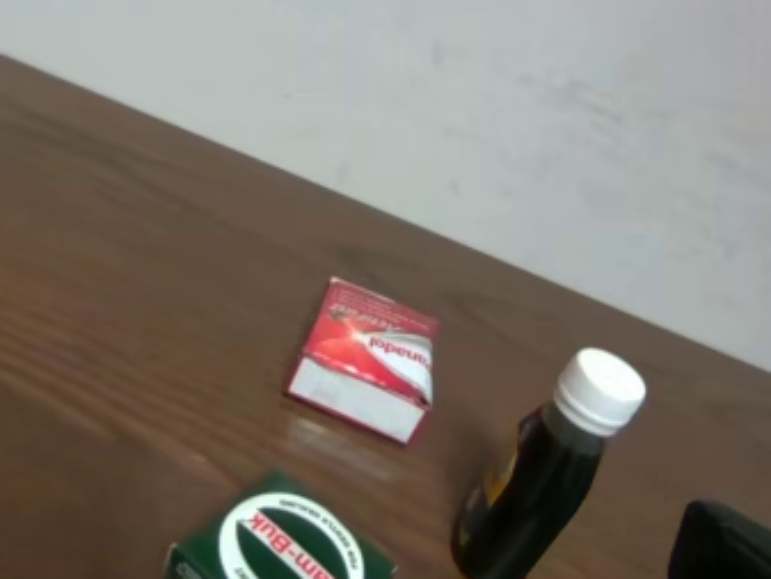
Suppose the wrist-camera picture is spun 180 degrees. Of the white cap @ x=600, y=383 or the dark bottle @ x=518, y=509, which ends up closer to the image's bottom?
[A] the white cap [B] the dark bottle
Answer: [A]
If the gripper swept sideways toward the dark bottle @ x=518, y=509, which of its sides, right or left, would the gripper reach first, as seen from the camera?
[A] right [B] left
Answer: [B]
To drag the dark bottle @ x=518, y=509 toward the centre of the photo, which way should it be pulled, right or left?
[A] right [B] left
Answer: [B]
